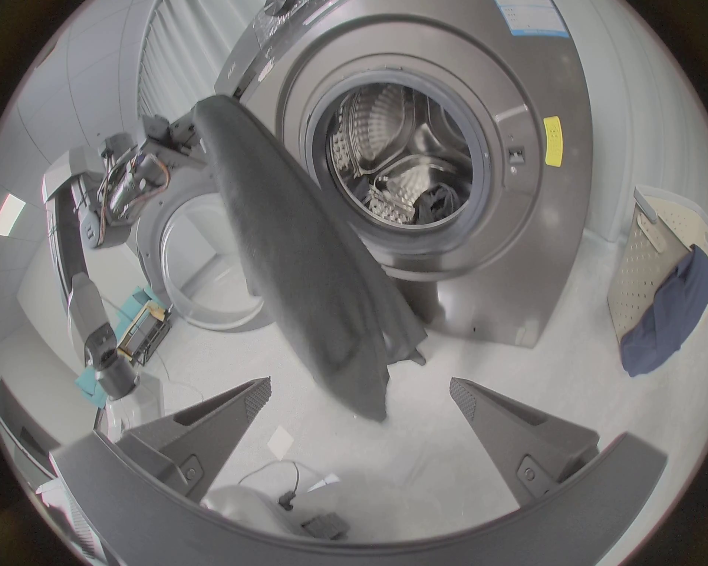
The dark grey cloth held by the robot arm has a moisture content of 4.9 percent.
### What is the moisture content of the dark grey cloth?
4.9 percent

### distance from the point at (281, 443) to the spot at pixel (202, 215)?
about 25.8 in

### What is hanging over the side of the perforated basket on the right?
A dark blue piece of cloth is hanging over the side of the basket.

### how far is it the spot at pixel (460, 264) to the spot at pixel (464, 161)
about 12.3 in

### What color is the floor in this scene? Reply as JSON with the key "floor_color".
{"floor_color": "white"}

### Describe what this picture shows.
A robot arm holds up a dark grey cloth in front of an open front-loading washing machine, with a gripper in the foreground and a laundry basket off to the right.

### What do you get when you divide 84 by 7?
Dividing 84 by 7 gives 12.

